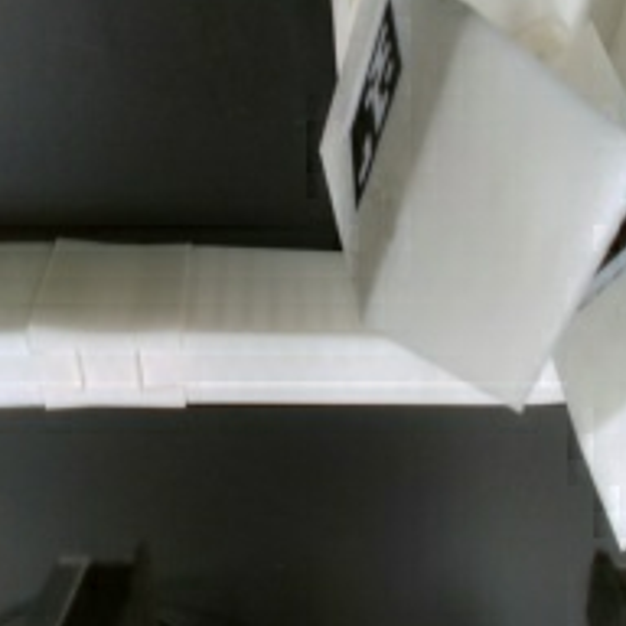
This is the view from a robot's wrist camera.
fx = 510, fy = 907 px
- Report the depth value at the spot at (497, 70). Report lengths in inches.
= 3.0
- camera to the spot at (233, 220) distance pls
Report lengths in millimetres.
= 205
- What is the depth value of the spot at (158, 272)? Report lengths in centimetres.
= 19.9
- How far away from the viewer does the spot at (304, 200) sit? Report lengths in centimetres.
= 20.3
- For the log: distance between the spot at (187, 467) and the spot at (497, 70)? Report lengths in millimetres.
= 212
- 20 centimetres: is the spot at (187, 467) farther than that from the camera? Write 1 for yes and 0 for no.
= 1
